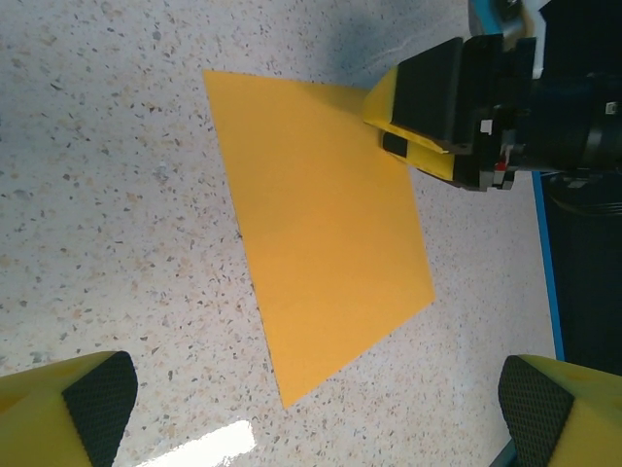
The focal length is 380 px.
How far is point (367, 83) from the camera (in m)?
0.318
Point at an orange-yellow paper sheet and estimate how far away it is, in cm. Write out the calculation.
Location: (325, 201)
Endpoints: (295, 82), (361, 352)
Size in pixels = √((361 − 295)² + (352 − 82)²) = 278 px
Actual size ≈ 19.4 cm
Depth = focal length × actual size ÷ size in pixels = 380 × 19.4 ÷ 278 = 26.5 cm
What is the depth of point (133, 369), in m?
0.093
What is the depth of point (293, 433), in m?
0.220
